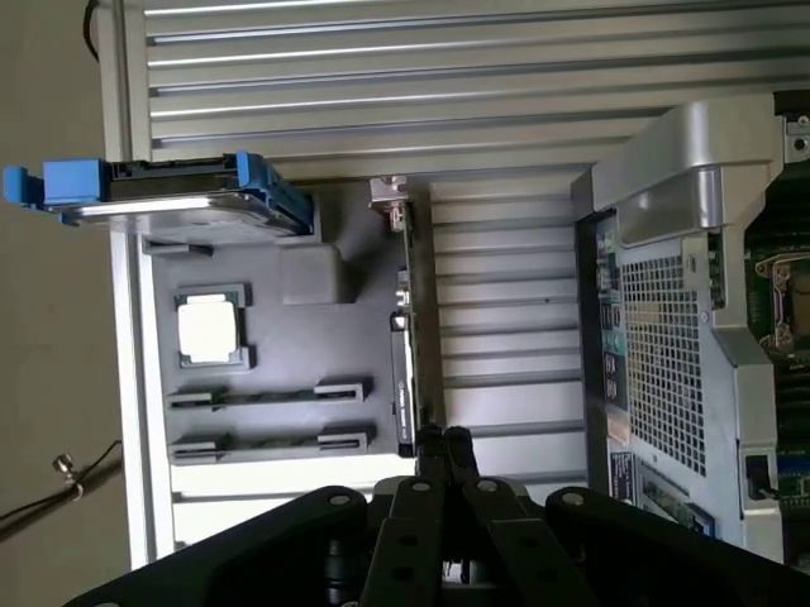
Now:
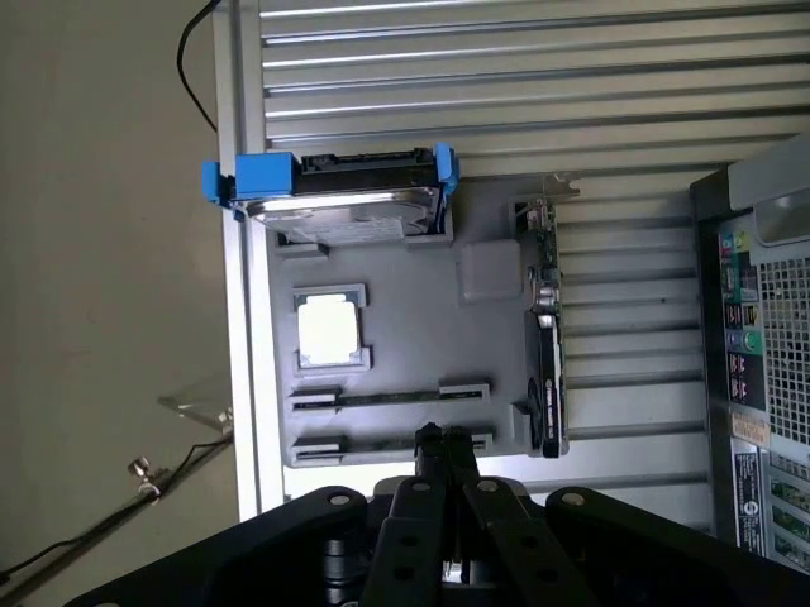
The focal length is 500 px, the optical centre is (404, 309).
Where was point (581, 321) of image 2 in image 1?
[464, 321]
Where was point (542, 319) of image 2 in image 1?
[396, 320]
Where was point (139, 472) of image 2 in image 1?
[63, 468]
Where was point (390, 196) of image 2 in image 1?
[207, 202]
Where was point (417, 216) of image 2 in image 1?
[257, 220]
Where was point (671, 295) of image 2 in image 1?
[555, 295]
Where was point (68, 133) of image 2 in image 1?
[27, 126]
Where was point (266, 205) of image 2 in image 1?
[85, 210]
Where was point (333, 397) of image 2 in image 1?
[210, 396]
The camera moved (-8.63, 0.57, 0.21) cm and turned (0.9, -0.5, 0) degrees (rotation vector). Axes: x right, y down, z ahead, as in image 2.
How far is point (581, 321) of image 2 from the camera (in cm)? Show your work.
Match in image 1: (464, 321)
Lens distortion: small
With the camera's turn undone = (464, 321) rotated by (-0.9, 0.5, 0) degrees = (468, 329)
Shift in x = 468 − 581 = -113 px
Pixels from centre = 468 − 404 = 64 px
Depth = (focal length × move right − pixels from centre × move ahead) / shift = (500 × (-8.63) − 64 × 0.21) / (-113) = (-4315 − 13.44) / (-113) = -4328.44 / (-113) = 38.3 cm
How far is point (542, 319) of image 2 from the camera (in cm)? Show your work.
Match in image 1: (396, 320)
Lens distortion: small
With the camera's turn undone = (396, 320) rotated by (-0.9, 0.5, 0) degrees = (400, 328)
Shift in x = 400 − 542 = -142 px
Pixels from centre = 400 − 404 = -4 px
Depth = (focal length × move right − pixels from centre × move ahead) / shift = (500 × (-8.63) − (-4) × 0.21) / (-142) = (-4315 − (-0.84)) / (-142) = -4314.16 / (-142) = 30.4 cm
